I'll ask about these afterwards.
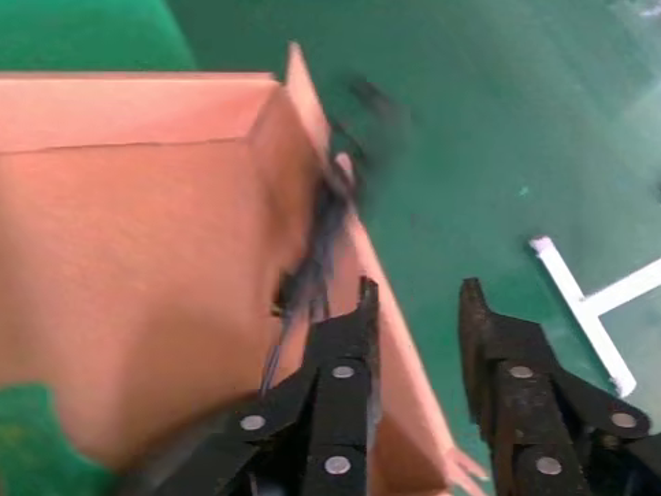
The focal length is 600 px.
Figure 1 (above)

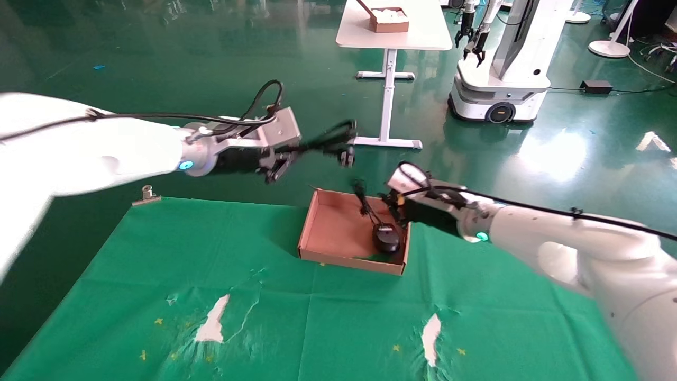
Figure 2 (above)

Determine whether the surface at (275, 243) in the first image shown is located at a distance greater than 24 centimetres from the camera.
yes
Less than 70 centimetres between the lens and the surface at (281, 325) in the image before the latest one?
yes
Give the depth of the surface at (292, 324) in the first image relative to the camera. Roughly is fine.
37 centimetres
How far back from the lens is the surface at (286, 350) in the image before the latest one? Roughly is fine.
37 centimetres
